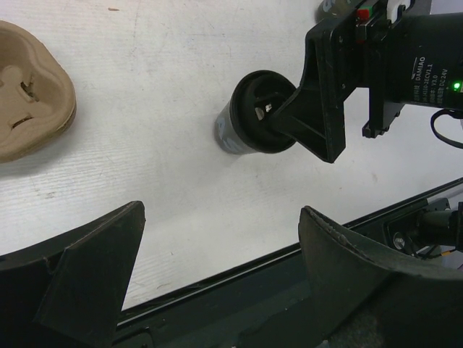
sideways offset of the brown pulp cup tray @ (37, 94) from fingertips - 183 mm left.
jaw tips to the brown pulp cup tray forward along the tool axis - 150 mm.
